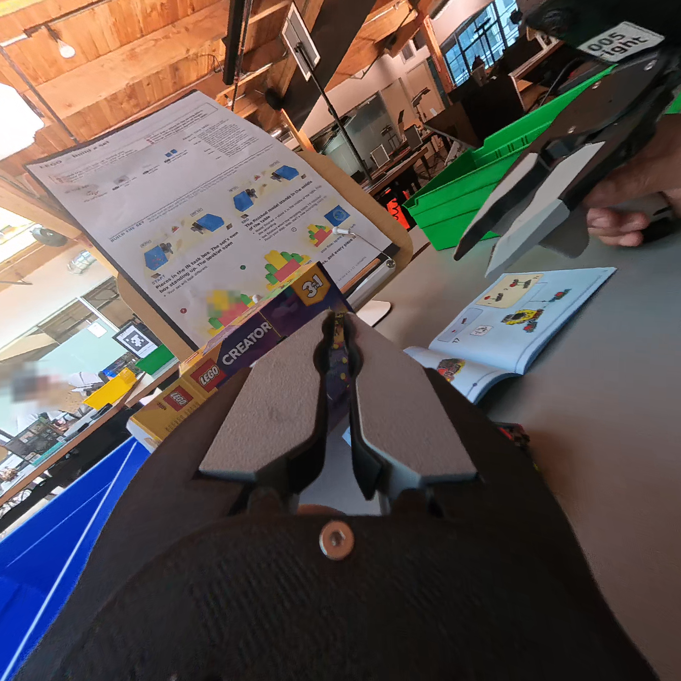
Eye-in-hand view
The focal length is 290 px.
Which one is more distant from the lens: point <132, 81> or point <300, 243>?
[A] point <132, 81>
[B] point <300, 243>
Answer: A
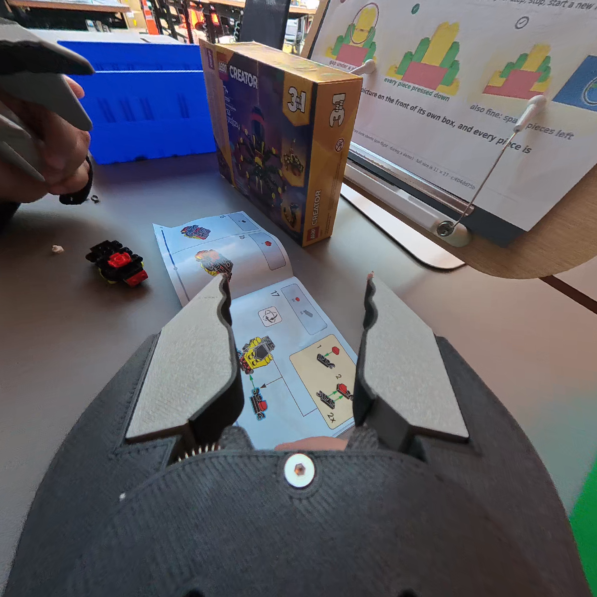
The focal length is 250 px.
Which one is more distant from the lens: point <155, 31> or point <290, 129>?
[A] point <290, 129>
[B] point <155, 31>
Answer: B
